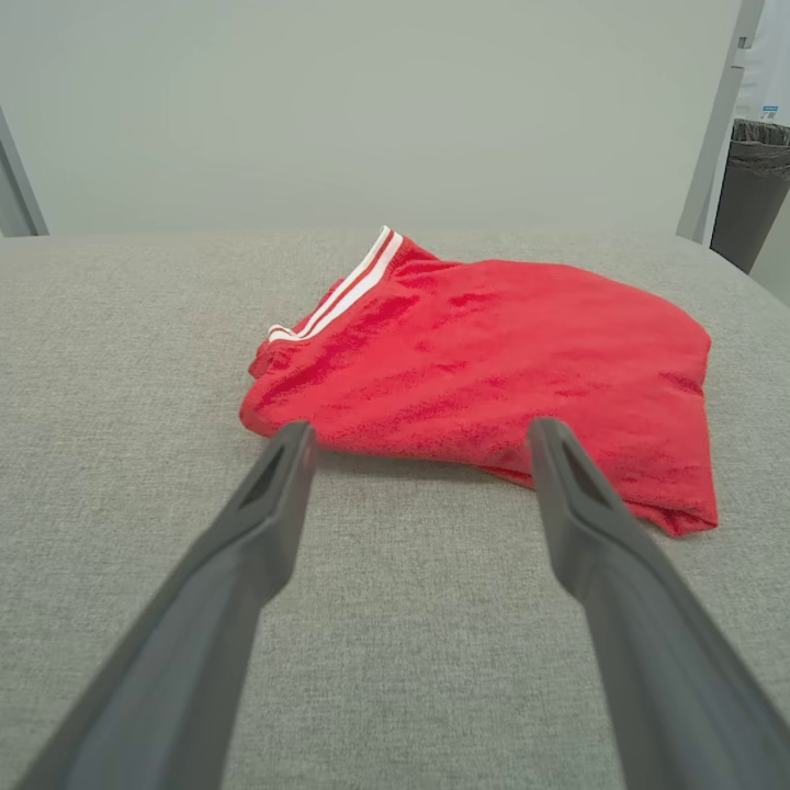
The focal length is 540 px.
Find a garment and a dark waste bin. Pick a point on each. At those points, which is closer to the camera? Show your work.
Garment: at (443, 349), depth ≈ 26.0 cm
Dark waste bin: at (770, 149), depth ≈ 107.5 cm
Compare the depths: 26.0 < 107.5
Answer: garment
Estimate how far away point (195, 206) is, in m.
0.755
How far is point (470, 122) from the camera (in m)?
0.682
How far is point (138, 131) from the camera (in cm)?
69.6
